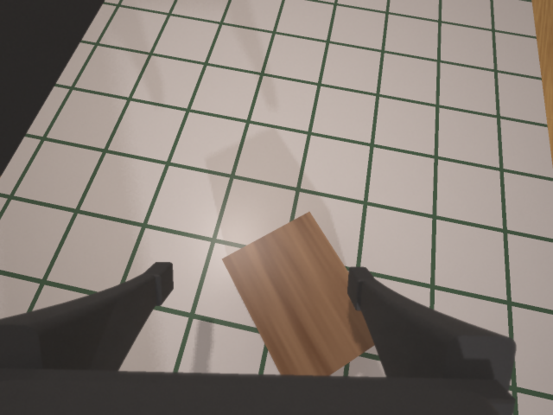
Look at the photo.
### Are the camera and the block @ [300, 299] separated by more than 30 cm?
Nope

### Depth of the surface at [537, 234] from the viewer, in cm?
~22.0 cm

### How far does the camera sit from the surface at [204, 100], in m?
~0.255 m

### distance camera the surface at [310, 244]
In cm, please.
~17.4 cm

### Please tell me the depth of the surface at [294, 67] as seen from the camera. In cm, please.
~27.0 cm

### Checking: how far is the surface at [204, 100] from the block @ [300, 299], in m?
~0.182 m

